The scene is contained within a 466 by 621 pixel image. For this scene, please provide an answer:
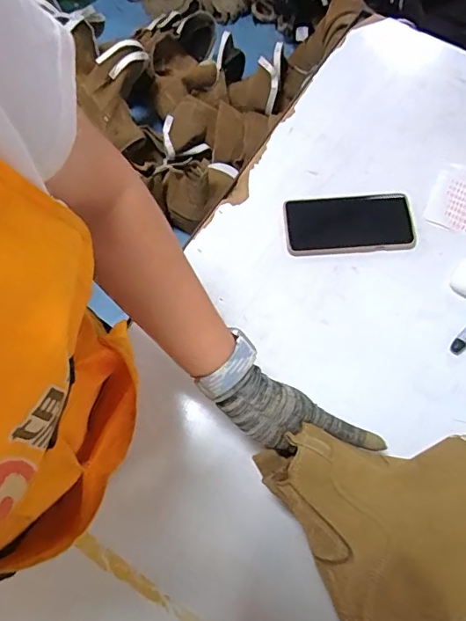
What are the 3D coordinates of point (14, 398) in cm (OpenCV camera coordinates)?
(-11.3, 4.6, 25.3)

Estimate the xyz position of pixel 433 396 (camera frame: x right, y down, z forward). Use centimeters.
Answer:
(23.3, 10.0, 57.0)

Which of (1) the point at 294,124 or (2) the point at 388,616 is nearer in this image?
(2) the point at 388,616

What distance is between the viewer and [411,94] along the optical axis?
73.5 centimetres

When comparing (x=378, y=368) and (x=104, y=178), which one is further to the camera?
(x=378, y=368)

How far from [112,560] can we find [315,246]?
1.418 ft

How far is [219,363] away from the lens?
1.416 feet

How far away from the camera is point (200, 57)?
1.699 metres

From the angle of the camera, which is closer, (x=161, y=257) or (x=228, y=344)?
(x=161, y=257)

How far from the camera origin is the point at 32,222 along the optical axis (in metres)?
0.251

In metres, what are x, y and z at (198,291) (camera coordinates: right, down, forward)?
(-0.030, -0.016, 0.419)

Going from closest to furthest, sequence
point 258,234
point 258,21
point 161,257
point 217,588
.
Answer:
point 161,257 → point 217,588 → point 258,234 → point 258,21

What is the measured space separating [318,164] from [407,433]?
1.218 feet

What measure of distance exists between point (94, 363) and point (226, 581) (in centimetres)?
28.3

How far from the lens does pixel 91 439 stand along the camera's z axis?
1.409 feet

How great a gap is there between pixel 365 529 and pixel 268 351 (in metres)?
0.236

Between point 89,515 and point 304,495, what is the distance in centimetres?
17.9

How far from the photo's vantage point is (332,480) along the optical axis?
412mm

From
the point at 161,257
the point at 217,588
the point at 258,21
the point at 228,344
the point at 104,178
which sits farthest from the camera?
the point at 258,21

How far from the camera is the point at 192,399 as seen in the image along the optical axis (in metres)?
0.583

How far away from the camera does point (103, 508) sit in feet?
1.778

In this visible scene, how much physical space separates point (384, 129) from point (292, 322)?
33.9 centimetres

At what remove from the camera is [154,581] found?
0.506 m
